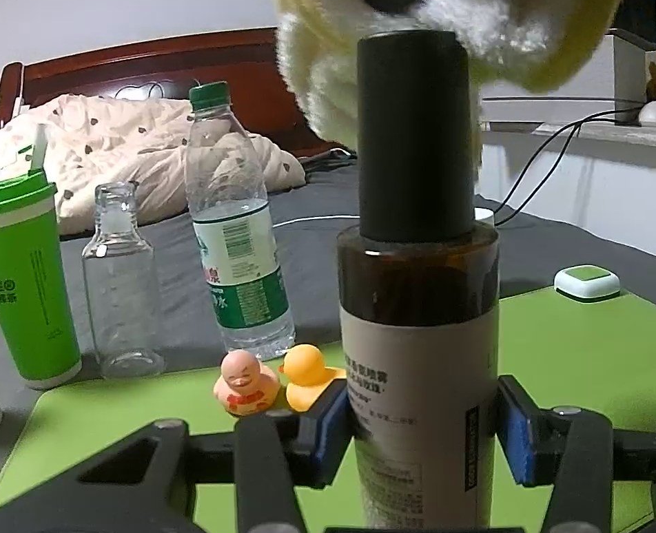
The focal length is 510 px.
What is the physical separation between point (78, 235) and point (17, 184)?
2.484ft

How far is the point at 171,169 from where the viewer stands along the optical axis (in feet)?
3.625

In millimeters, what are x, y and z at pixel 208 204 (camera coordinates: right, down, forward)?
(-94, -47, 388)

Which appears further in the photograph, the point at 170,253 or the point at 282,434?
the point at 170,253

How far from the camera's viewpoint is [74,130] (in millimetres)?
1279

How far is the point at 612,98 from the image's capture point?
623mm

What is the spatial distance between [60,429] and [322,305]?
0.288 m

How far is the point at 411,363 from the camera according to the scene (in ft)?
0.354

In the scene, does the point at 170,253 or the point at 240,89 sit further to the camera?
the point at 240,89

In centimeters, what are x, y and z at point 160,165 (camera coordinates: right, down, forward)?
(-38.3, -22.2, 109.9)

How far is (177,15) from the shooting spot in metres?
1.979

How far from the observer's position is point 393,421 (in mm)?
113

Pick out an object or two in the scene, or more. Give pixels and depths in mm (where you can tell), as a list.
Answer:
- smooth brown cylindrical bottle [419,343]: 106 mm
- fluffy white-and-yellow cloth [451,19]: 102 mm
- clear ribbed water bottle [237,233]

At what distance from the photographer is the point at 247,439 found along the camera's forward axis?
0.306 ft

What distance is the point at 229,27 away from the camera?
2.035 meters

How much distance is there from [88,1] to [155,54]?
0.455 meters

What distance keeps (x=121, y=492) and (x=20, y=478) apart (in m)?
0.283

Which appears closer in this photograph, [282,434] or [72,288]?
[282,434]
